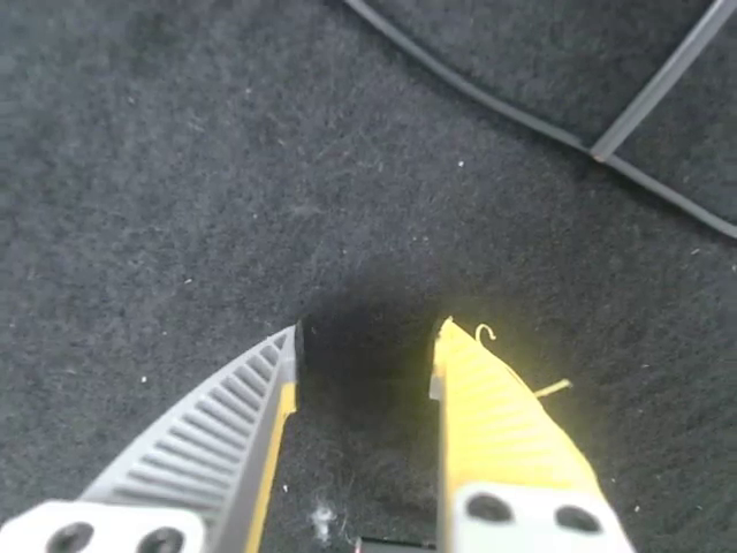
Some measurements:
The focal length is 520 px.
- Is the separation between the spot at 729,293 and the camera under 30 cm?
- yes
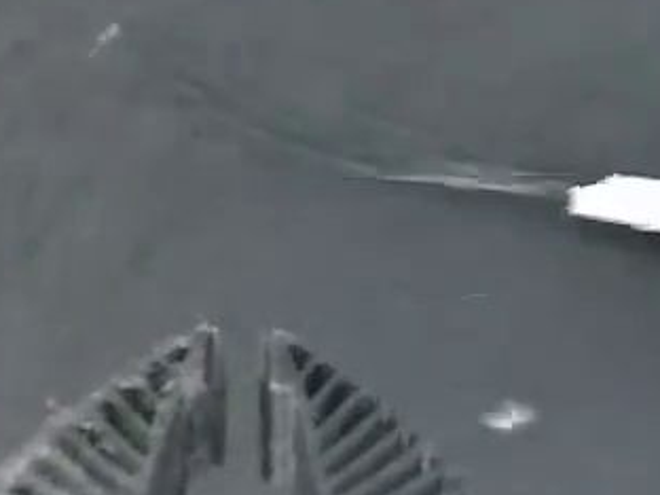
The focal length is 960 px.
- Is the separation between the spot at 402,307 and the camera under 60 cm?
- yes
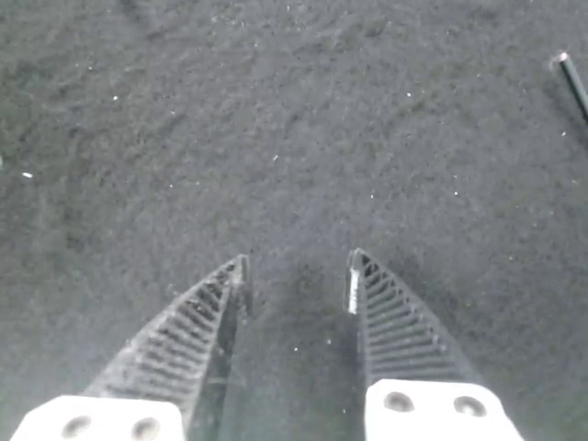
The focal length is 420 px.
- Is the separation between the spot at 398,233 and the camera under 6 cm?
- no
